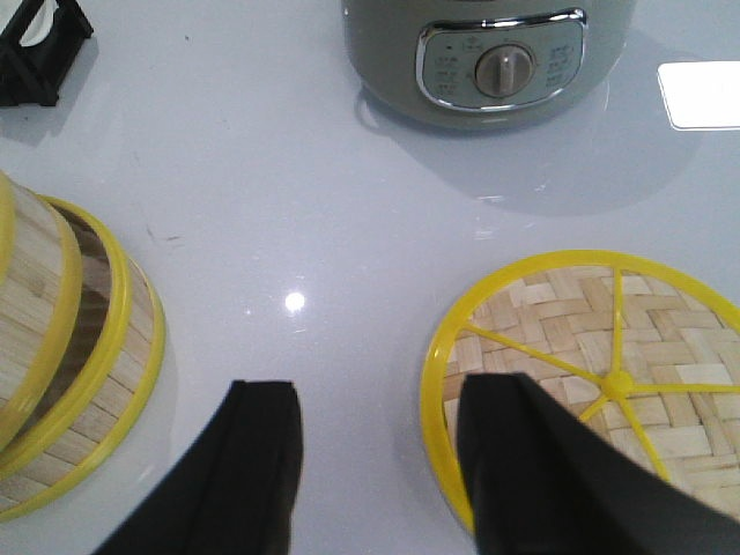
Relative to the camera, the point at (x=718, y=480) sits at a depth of 12 inches.
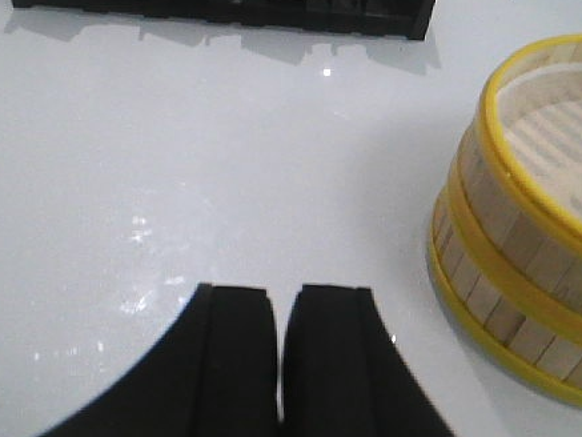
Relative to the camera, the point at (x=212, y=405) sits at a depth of 3 inches.
